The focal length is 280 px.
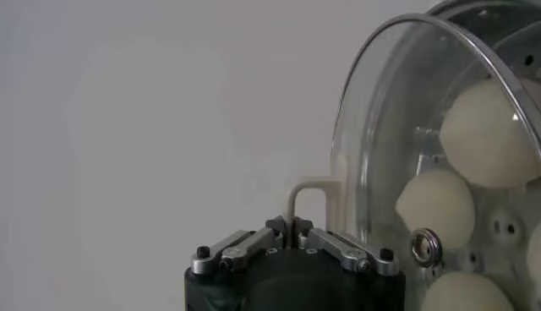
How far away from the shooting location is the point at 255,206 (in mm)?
496

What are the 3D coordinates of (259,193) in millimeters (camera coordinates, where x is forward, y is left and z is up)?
(495, 23, -66)

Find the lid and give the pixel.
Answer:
(380, 160)

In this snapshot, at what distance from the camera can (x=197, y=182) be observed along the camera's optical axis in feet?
1.631

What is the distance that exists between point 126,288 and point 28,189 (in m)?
0.259

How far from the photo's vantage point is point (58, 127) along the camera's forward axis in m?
0.507

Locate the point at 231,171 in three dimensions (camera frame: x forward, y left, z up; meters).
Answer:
(0.493, 0.072, -0.025)

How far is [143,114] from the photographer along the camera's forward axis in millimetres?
494

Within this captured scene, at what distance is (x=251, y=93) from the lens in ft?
1.592

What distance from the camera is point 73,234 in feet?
1.673

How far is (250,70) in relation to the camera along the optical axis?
1.583 feet

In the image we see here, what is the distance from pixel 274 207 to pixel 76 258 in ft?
1.245

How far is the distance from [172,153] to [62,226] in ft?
0.829

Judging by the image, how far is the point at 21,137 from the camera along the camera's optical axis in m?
0.512

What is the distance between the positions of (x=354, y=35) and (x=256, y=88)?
0.194 metres
